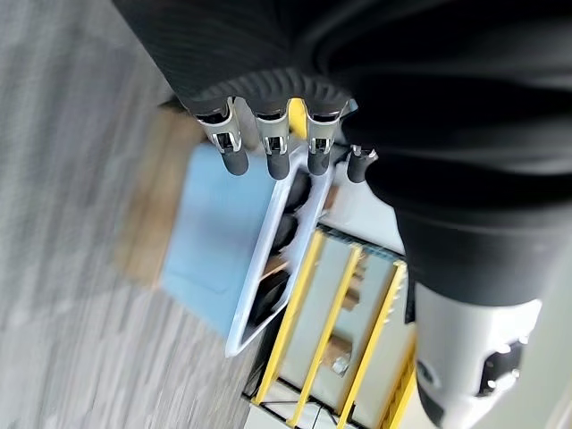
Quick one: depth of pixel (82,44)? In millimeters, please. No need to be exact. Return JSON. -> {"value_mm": 487}
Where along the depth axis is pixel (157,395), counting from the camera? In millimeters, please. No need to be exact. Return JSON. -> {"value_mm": 1104}
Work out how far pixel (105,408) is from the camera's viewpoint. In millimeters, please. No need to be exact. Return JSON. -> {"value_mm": 868}
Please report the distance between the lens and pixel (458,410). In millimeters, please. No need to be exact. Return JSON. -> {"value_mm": 84}
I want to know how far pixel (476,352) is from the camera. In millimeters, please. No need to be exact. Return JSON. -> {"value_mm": 74}
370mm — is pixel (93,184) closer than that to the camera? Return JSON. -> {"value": false}
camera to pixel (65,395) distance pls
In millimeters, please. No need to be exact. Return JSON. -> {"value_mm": 724}
